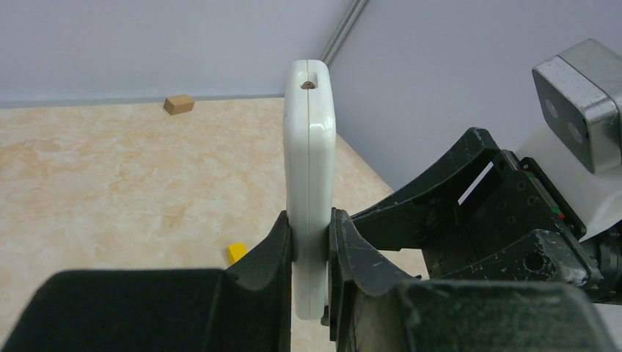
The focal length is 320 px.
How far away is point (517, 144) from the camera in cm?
69.8

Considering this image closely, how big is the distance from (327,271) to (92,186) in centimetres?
42.3

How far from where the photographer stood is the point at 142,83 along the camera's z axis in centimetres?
58.6

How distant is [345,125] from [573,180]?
0.821 metres

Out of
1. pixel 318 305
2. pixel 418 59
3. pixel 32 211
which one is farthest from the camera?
pixel 418 59

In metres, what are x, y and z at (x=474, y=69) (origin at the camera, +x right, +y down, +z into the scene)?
(0.360, -0.243, 0.714)

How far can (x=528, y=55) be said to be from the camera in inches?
25.59

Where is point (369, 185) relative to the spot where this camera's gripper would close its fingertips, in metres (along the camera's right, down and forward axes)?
(0.133, 0.003, 0.646)

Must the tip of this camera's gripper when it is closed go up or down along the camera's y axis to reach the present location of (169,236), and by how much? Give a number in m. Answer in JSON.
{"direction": "down", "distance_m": 0.064}

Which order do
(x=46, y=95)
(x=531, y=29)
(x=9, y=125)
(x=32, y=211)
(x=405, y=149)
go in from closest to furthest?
(x=32, y=211) → (x=9, y=125) → (x=46, y=95) → (x=531, y=29) → (x=405, y=149)

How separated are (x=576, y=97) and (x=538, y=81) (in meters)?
0.023

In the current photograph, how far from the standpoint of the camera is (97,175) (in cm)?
44.1

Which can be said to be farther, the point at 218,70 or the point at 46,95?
the point at 218,70

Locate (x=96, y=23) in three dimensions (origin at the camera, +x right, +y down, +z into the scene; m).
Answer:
(-0.326, -0.226, 0.464)

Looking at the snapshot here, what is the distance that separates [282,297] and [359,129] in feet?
2.837

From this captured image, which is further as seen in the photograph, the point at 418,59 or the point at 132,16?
the point at 418,59

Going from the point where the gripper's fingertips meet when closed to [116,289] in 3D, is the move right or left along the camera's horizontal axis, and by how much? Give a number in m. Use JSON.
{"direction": "left", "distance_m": 0.020}

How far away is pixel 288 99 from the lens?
4.17 inches

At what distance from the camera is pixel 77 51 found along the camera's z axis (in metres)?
0.474

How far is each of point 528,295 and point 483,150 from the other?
0.158 m

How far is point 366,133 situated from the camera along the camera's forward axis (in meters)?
0.915

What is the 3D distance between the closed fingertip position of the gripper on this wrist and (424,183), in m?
0.083

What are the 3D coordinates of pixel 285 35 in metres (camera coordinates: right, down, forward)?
(-0.073, -0.337, 0.758)

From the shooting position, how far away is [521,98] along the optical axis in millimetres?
673

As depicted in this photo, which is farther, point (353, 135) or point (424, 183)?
point (353, 135)

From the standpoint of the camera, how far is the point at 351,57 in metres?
0.893

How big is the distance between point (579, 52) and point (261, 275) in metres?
0.152
